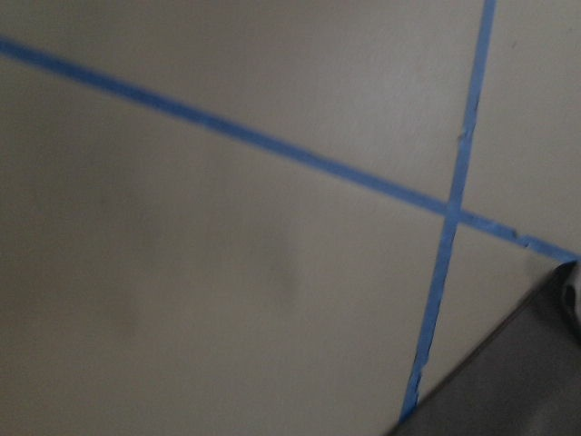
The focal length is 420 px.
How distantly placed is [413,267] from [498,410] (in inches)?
4.08

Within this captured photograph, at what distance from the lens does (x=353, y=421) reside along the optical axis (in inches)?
9.51

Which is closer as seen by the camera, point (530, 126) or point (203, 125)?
point (203, 125)

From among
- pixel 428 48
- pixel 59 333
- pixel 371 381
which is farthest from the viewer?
pixel 428 48

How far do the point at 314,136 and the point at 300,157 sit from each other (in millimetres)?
15

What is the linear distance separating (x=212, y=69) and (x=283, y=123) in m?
0.05

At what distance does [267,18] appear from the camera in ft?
0.80

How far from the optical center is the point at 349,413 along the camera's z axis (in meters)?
0.24

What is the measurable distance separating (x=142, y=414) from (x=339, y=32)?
242mm

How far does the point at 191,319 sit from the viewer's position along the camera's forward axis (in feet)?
0.74

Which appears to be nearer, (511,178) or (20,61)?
(20,61)

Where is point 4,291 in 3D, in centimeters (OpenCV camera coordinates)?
(-14.0, 3.5, 20.6)

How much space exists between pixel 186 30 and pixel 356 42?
10.1cm

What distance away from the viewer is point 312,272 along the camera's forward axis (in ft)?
0.80

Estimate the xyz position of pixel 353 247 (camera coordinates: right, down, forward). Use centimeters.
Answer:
(3.7, 1.6, 25.0)

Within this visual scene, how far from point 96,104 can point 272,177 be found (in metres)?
0.10

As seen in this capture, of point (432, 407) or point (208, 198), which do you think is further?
point (432, 407)

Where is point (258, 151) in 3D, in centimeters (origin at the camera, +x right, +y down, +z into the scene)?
(-1.8, -3.9, 23.9)

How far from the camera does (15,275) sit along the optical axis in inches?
8.19

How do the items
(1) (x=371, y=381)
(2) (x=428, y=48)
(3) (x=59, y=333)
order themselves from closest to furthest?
(3) (x=59, y=333) < (1) (x=371, y=381) < (2) (x=428, y=48)

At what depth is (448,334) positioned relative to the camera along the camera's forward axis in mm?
260

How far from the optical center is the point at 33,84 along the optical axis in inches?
8.52

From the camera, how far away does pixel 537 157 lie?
0.28 metres
